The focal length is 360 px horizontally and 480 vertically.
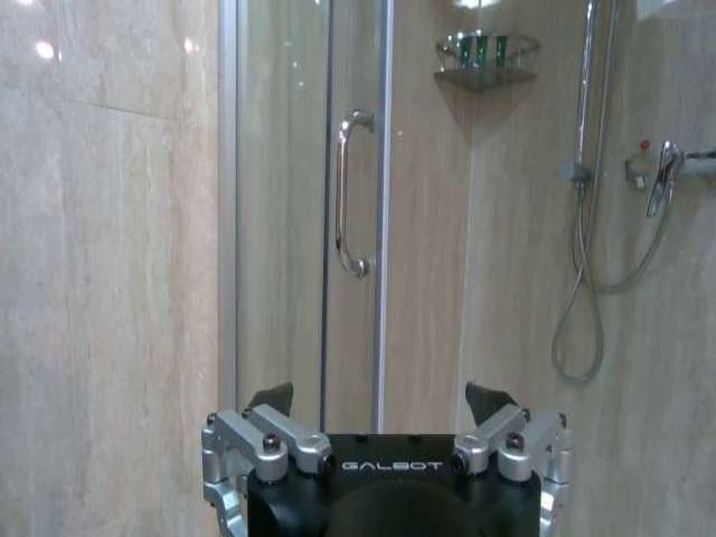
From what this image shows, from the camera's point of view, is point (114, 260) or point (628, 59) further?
point (628, 59)

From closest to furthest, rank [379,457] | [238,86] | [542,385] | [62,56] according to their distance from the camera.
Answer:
1. [379,457]
2. [62,56]
3. [238,86]
4. [542,385]

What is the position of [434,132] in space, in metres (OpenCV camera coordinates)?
(0.229, -0.340, 1.157)

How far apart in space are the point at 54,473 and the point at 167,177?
1.463 ft

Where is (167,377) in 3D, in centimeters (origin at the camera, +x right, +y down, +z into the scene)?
(-40.1, 15.9, 73.4)

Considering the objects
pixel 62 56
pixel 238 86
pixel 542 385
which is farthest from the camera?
pixel 542 385

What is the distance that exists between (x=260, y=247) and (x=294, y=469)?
71.1cm

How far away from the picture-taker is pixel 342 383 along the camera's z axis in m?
1.00

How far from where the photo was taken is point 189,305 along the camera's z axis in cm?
74.7

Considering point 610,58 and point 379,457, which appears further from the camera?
point 610,58

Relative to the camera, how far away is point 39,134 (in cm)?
58.2

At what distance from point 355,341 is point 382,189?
0.59 m

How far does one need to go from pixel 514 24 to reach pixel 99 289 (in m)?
1.24

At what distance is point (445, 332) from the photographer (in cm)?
128.4

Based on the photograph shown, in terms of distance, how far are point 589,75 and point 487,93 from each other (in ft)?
1.07

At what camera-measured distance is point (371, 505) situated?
0.383 feet

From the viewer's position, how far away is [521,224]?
3.725 ft

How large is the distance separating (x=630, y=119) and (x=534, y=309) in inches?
17.63

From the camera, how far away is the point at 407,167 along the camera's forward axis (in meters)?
1.10

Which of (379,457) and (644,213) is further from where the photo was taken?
(644,213)

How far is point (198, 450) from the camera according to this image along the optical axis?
0.79 meters

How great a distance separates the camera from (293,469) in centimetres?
13.2

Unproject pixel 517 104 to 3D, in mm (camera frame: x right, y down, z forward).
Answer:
(489, -403, 1142)
